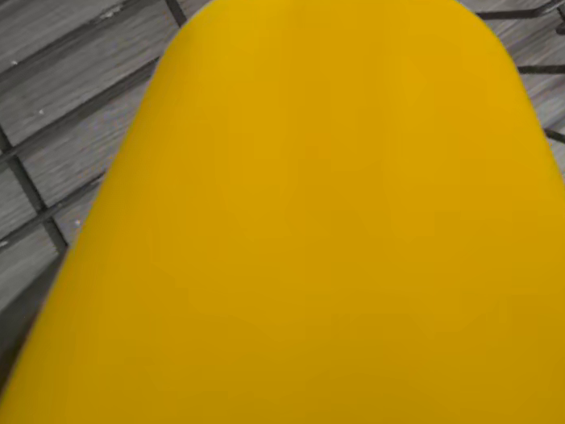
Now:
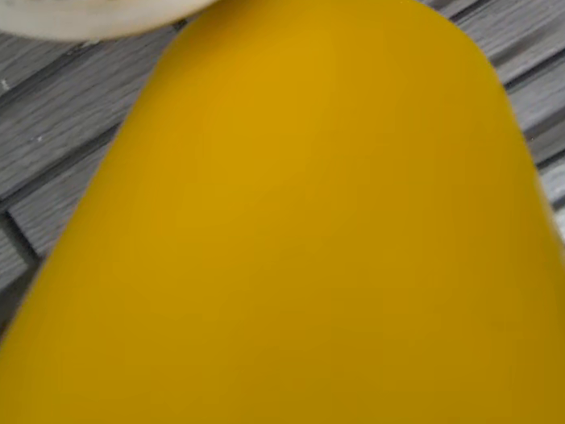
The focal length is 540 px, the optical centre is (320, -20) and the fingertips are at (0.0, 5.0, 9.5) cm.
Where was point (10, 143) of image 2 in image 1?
[16, 114]
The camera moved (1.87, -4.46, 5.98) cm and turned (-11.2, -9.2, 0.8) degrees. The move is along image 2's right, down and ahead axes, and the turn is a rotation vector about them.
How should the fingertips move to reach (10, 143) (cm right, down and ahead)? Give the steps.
In image 1: (16, 114)
Lens distortion: small
With the camera's turn undone = (16, 114) rotated by (11.2, 9.2, -0.8) degrees = (129, 3)
Parallax in y = 3 - 143 = -140 px
Pixels from centre = 3 - (-20) = 23 px
Depth = (focal length * move down - pixels from centre * move ahead) / parallax = (540 * (-4.46) - 23 * 5.98) / (-140) = (-2408.4 - 137.54) / (-140) = -2545.94 / (-140) = 18.2 cm
Right of the camera ~ -10.5 cm
Down from the camera ~ 5.2 cm
Offset = (right, down, depth) - fingertips = (-10.5, 5.2, 18.2) - (0.0, 5.0, 9.5) = (-10.5, 0.2, 8.7) cm
Is that point where the fingertips would close? no
